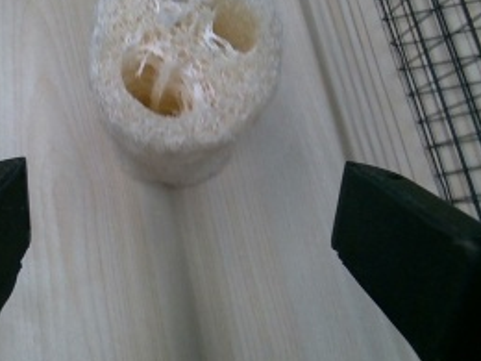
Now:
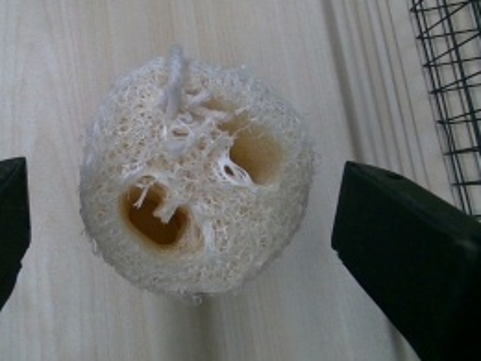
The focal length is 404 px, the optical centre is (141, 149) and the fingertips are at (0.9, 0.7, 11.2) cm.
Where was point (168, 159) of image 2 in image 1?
[162, 30]
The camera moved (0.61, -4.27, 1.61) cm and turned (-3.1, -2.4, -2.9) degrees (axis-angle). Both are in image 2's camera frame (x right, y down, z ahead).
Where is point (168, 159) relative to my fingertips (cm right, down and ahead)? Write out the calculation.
Match in image 1: (162, 30)
Lens distortion: small
Corrected for the turn = (162, 30) rotated by (3.1, 2.4, 2.9) degrees = (186, 7)
Disparity in y = 7 − 159 = -152 px
Pixels from centre = 7 − 149 = -142 px
Depth = (focal length × move down − pixels from centre × move ahead) ÷ disparity = (404 × (-4.27) − (-142) × 1.61) ÷ (-152) = (-1725.08 − (-228.62)) ÷ (-152) = -1496.46 ÷ (-152) = 9.8 cm
Right of the camera = (x − centre x) × depth ÷ focal length = (168 − 141) × 9.8 ÷ 404 = 0.7 cm
Down from the camera = (y − centre y) × depth ÷ focal length = (159 − 149) × 9.8 ÷ 404 = 0.2 cm
From the fingertips = (right, down, depth) − fingertips = (0.7, 0.2, 9.8) − (0.9, 0.7, 11.2) = (-0.2, -0.5, -1.4) cm
Is that point where the fingertips would close? yes
